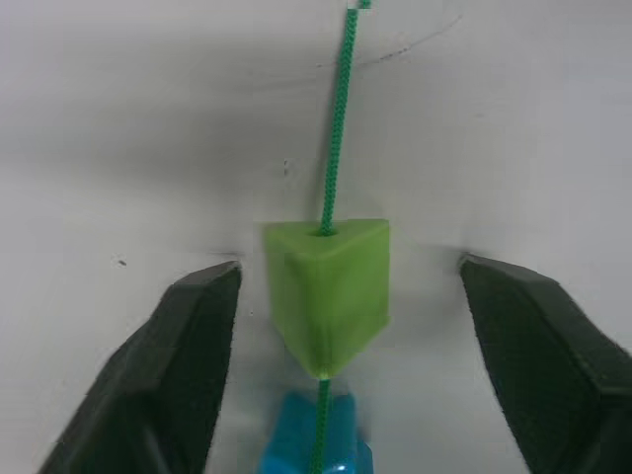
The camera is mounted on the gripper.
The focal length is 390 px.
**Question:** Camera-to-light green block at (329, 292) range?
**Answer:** 0.082 m.

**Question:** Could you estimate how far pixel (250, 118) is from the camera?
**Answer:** 0.096 m.

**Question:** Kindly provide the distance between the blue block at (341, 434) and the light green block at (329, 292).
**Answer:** 0.045 m.

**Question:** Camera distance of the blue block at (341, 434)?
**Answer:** 0.101 m.

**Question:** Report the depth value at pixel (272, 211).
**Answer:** 0.102 m.

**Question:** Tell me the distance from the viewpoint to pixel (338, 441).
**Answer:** 0.100 m.

